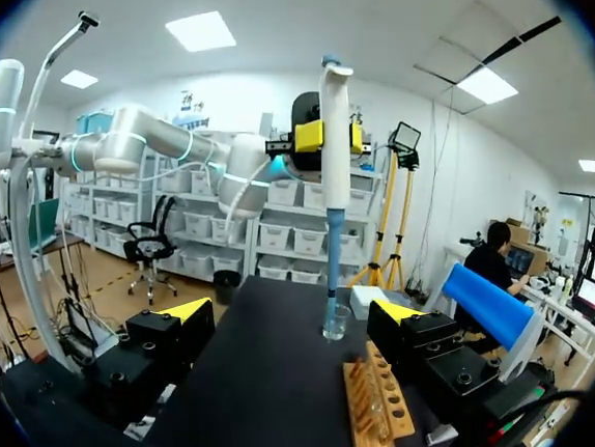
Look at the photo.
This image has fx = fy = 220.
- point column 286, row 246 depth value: 208 centimetres.
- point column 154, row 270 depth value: 210 centimetres.
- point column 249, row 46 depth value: 175 centimetres.
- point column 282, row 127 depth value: 235 centimetres.
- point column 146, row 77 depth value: 216 centimetres.
